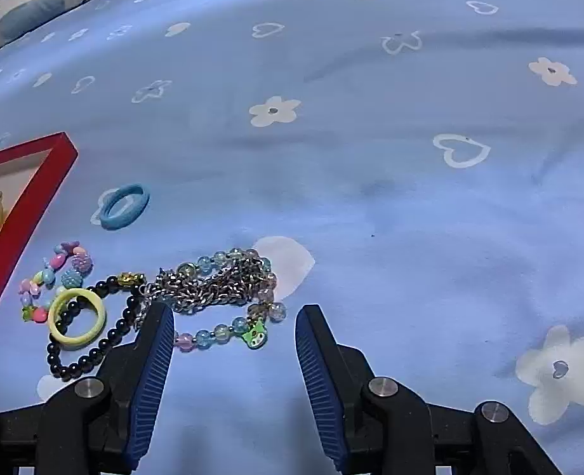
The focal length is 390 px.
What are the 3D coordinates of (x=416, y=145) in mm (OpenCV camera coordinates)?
(80, -56, 233)

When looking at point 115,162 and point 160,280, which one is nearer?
point 160,280

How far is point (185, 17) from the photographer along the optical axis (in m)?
0.455

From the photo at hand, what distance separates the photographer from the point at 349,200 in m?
0.218

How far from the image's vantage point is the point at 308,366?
10.6 cm

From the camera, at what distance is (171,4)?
1.673ft

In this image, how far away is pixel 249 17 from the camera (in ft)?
1.325

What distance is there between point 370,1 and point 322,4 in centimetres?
5.6

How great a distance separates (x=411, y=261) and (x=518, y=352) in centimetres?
7.0

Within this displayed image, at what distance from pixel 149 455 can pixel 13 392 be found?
0.104 metres

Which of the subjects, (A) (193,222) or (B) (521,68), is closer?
(A) (193,222)

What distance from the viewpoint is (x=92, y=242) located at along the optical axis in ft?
0.796

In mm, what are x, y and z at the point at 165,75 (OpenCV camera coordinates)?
(-126, -166, 362)

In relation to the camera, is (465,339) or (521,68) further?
(521,68)

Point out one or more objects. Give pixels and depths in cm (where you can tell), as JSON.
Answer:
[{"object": "blue hair tie", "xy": [124, 207]}, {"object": "red-rimmed tray", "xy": [4, 279], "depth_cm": 23.0}, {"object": "chain necklace", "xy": [216, 286]}, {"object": "yellow hair tie", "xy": [77, 317]}]

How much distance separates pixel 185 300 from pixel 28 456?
14.1 cm

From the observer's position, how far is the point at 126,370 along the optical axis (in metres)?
0.081

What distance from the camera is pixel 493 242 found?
180 millimetres
